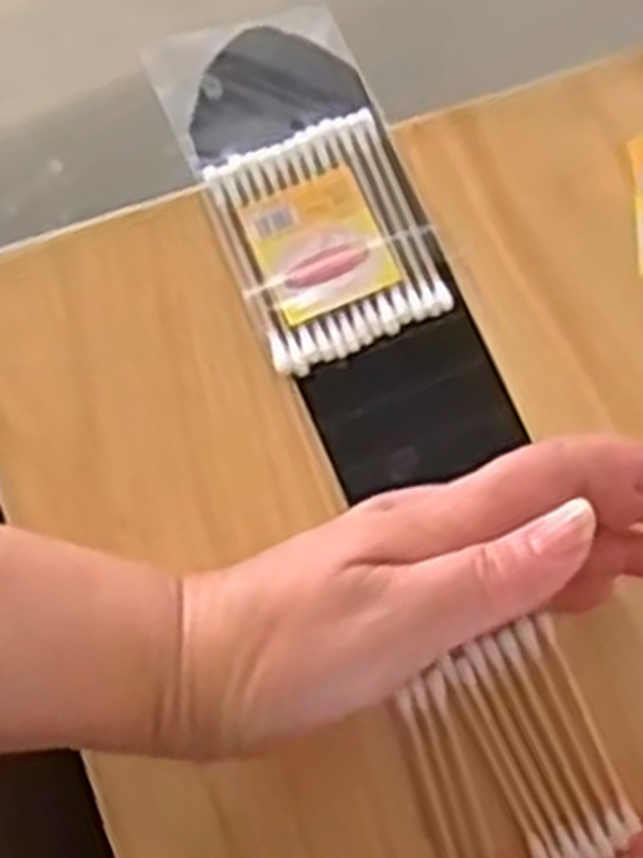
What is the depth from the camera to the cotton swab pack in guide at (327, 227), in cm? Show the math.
Opposite edges: (283, 141), (371, 347)
Actual span parallel to the image plane ~ 7.2 cm
Apparent span = sqrt((371 - 283)**2 + (347 - 141)**2) = 224 px
Focal length ~ 1400 px
Depth = focal length * actual span / apparent span = 1400 * 7.2 / 224 = 45.0 cm
